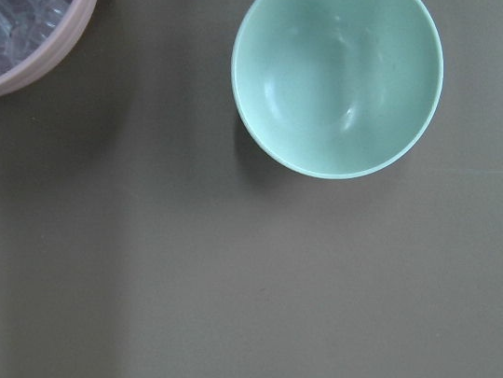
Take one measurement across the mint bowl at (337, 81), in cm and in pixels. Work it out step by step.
Real size ≈ 13.6 cm
Edges: (232, 88), (441, 88)
Apparent size = 441 - 232 = 209 px
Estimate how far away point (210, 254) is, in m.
0.34
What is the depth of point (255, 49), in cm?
29.5
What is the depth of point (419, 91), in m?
0.29
